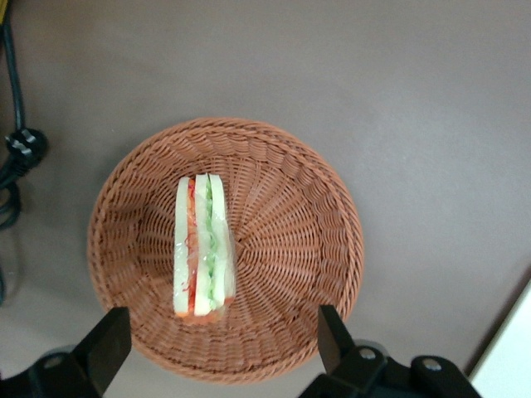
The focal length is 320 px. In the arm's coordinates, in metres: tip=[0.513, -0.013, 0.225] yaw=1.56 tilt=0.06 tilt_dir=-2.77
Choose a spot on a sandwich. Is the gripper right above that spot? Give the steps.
Sandwich: at (203, 247)
Where the gripper would land: (260, 229)
Error right in the image: about -0.050 m
Error up in the image: about -0.003 m
Image right, in the arm's axes = (cos(yaw), sin(yaw)) = (cos(1.56), sin(1.56)) = (0.011, 1.000)
Image up, in the arm's axes = (-sin(yaw), cos(yaw)) = (-1.000, 0.011)
Move = error right * image right + error up * image up = -0.050 * (0.011, 1.000) + (-0.003) * (-1.000, 0.011) = (0.002, -0.050) m
Target = tip + move = (0.513, -0.013) + (0.002, -0.050) = (0.515, -0.063) m
Distance to move = sqrt(0.002^2 + (-0.050)^2) = 0.050 m
Lined up (within 0.02 m)? 0.050 >= 0.02, so no
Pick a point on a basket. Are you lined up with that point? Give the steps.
Basket: at (282, 249)
Where the gripper would land: (260, 229)
Error right in the image: about 0.025 m
Error up in the image: about -0.025 m
Image right, in the arm's axes = (cos(yaw), sin(yaw)) = (cos(1.56), sin(1.56)) = (0.011, 1.000)
Image up, in the arm's axes = (-sin(yaw), cos(yaw)) = (-1.000, 0.011)
Move = error right * image right + error up * image up = 0.025 * (0.011, 1.000) + (-0.025) * (-1.000, 0.011) = (0.025, 0.025) m
Target = tip + move = (0.513, -0.013) + (0.025, 0.025) = (0.538, 0.012) m
Distance to move = sqrt(0.025^2 + 0.025^2) = 0.035 m
Lined up (within 0.02 m)? 0.035 >= 0.02, so no
